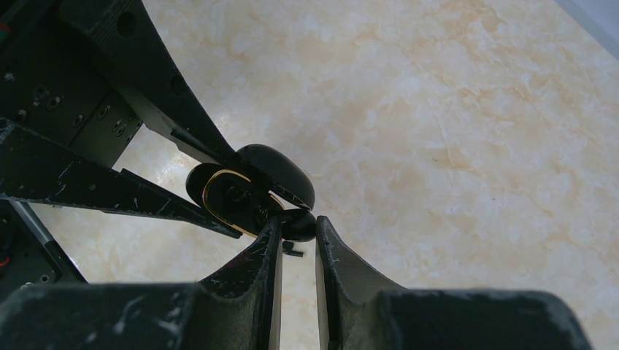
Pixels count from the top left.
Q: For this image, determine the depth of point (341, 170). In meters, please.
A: 0.403 m
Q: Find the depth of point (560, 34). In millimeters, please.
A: 409 mm
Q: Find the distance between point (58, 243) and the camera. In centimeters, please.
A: 41.0 cm
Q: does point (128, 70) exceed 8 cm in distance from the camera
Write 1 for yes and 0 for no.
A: 1
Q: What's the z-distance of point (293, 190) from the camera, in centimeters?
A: 15.1 cm
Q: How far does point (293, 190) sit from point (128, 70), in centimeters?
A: 8.2 cm
